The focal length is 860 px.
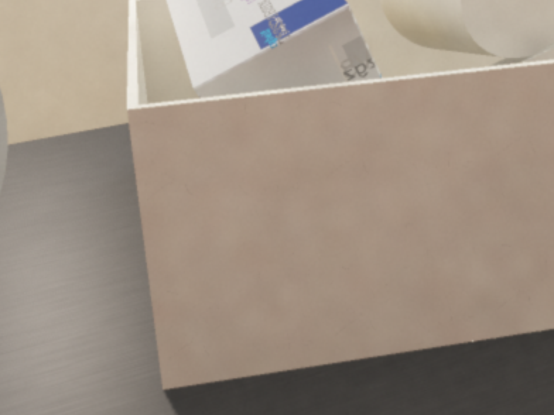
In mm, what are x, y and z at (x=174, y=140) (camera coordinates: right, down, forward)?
(-39, -25, 325)

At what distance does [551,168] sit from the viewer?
1.165 ft

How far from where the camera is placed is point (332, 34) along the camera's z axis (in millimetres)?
345

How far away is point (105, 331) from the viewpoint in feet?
1.349

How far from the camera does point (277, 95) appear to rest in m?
0.325

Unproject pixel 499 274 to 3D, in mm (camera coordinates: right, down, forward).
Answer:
(94, 28, 369)

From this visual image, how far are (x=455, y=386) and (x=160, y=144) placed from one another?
0.151 meters

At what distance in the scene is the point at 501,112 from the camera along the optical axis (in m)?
0.342

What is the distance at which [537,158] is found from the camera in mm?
353

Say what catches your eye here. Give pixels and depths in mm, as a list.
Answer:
- box (256,4): 376 mm

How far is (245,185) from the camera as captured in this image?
33.6 centimetres

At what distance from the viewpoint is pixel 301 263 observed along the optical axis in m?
0.352
